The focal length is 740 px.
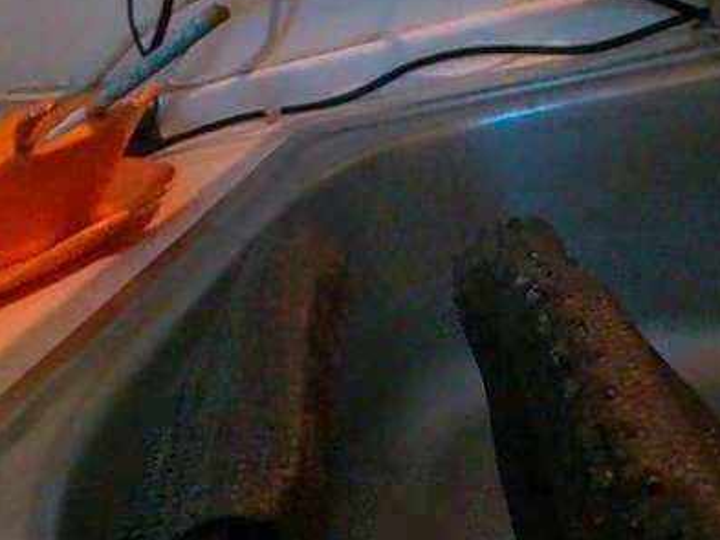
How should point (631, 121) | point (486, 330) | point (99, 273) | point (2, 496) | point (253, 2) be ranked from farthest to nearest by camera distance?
point (253, 2), point (631, 121), point (99, 273), point (2, 496), point (486, 330)

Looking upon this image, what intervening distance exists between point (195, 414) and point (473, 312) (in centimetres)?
4.3

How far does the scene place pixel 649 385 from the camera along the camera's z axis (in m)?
0.066

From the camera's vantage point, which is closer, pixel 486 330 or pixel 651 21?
pixel 486 330

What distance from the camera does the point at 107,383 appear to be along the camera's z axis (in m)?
0.239

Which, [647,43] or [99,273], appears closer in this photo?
[99,273]

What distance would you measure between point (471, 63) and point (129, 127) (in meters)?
0.229

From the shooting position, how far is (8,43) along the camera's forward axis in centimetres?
56.4

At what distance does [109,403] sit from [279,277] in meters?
0.170

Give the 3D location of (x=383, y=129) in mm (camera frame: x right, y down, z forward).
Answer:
(14, -84, 430)

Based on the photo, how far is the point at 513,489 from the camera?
7.9cm

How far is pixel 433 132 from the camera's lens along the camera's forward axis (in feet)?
1.351

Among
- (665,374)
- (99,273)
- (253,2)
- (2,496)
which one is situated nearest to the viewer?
(665,374)

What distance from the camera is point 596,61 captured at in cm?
42.5

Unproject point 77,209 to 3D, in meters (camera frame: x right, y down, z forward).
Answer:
(-0.145, -0.031, 0.372)

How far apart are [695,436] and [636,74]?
0.365 metres

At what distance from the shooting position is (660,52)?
0.394m

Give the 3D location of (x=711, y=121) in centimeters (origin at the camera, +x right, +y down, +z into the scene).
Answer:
(18.2, -7.7, 37.5)

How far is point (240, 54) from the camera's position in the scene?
0.527 metres

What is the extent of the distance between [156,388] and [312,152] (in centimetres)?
20.5

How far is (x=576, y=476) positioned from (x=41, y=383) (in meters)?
0.216

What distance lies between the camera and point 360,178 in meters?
0.401

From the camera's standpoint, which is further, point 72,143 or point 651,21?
point 651,21
